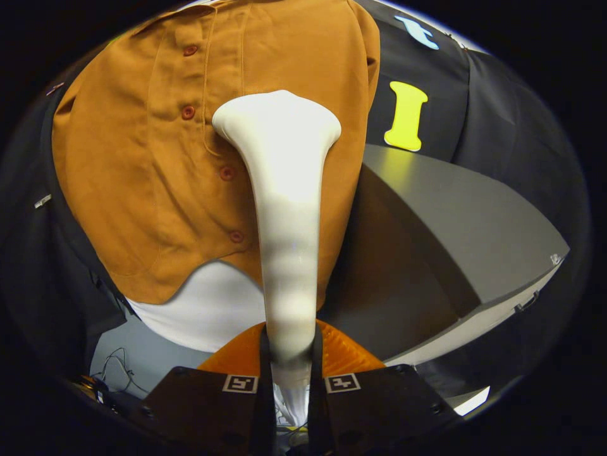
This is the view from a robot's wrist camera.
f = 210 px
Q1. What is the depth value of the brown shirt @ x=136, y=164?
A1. ~0.157 m

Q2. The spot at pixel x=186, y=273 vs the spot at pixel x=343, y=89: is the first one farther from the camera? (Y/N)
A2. Y

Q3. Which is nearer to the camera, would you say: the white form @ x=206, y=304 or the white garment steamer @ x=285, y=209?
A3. The white garment steamer

